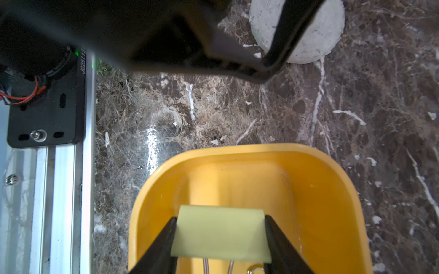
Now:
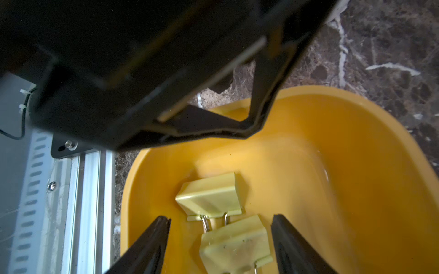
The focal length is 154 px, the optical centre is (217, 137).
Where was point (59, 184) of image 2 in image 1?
[21, 177]
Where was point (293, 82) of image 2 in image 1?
[278, 110]
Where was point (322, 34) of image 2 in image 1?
[308, 71]
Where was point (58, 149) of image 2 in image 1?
[19, 138]
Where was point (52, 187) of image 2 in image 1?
[12, 181]
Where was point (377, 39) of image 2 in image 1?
[345, 88]
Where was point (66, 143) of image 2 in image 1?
[31, 133]
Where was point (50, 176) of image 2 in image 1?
[7, 167]
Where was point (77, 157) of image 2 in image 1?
[45, 149]
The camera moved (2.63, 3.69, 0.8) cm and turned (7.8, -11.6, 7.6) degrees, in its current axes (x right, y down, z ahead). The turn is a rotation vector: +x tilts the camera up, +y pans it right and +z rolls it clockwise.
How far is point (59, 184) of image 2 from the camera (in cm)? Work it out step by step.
In image 1: (21, 177)
Lens distortion: small
With the camera's turn undone = (21, 177) rotated by (-7.8, 11.6, -7.6) degrees = (86, 210)
Parallax in x = 86 - 59 = 27 px
Pixels from centre = 86 - 217 = -131 px
Depth = (focal length · move right - pixels from centre · move ahead) / parallax = (154 · 2.63 - (-131) · 0.8) / 27 = (405.02 - (-104.8)) / 27 = 509.82 / 27 = 18.9 cm
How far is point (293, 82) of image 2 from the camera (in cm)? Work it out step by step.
In image 1: (278, 110)
Lens distortion: small
With the camera's turn undone = (278, 110) rotated by (-7.8, 11.6, -7.6) degrees = (313, 119)
Parallax in y = 119 - 82 = 37 px
Pixels from centre = 119 - 137 = -18 px
Depth = (focal length · move down - pixels from centre · move ahead) / parallax = (154 · 3.69 - (-18) · 0.8) / 37 = (568.26 - (-14.4)) / 37 = 582.66 / 37 = 15.7 cm
